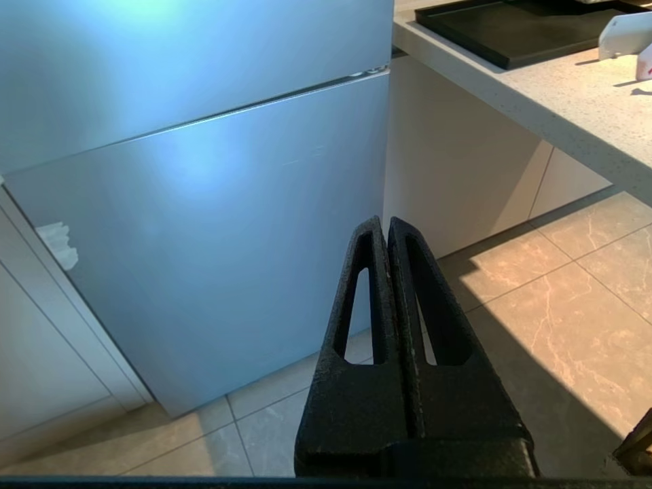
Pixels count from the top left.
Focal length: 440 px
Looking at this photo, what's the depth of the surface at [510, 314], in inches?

Roughly 52.9 in.

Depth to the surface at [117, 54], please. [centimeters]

Roughly 59.0 cm.

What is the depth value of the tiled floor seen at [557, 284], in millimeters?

Roughly 1410 mm.

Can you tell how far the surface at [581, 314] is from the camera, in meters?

Roughly 1.326 m.

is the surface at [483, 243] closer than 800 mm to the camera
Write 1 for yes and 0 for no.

0

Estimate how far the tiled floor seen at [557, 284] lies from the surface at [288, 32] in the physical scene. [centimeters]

Roughly 119.0 cm.

